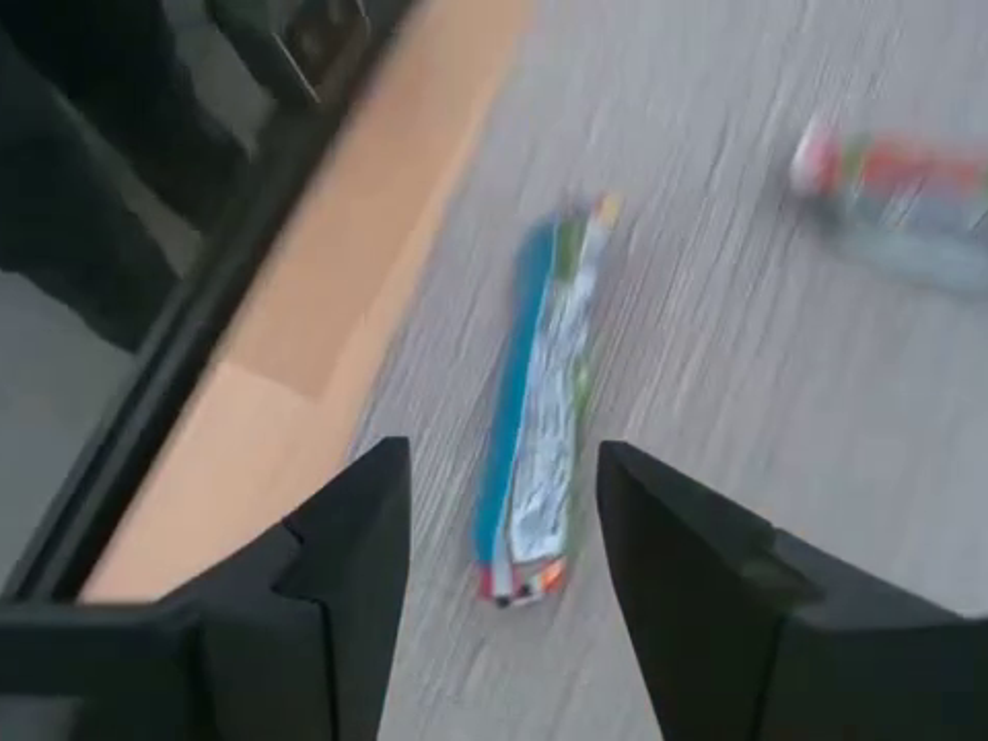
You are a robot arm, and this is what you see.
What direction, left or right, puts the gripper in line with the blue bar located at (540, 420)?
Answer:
Right
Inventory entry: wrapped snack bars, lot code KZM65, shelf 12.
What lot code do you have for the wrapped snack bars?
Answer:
The lot code is KZM65.
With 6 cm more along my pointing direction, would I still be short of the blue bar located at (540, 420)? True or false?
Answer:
True
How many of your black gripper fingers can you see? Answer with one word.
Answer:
Two
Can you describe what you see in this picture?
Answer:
A blue and white wrapped bar lies on a grey wood-grain table between my black gripper fingers, with another colourful package off to the right.
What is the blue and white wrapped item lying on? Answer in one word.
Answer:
Table
